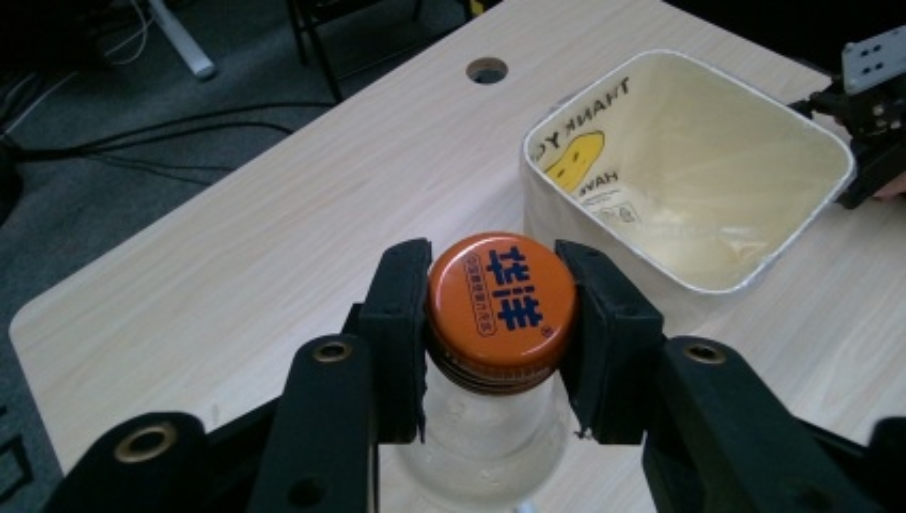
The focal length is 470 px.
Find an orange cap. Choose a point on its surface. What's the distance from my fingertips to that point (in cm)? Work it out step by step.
Where the fingertips would meet: at (492, 287), depth ≈ 11.4 cm
Orange cap: at (501, 287), depth ≈ 8.8 cm
Ahead = object depth − fingertip depth = 8.8 − 11.4 = -2.6 cm
Right of the fingertips ≈ -0.1 cm
Down from the fingertips ≈ -0.2 cm
Total distance = √(ahead² + right² + down²) = √((-2.6)² + (-0.1)² + (-0.2)²) = 2.6 cm
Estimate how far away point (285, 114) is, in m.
1.46
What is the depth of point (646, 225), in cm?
41.9
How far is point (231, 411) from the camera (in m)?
0.37
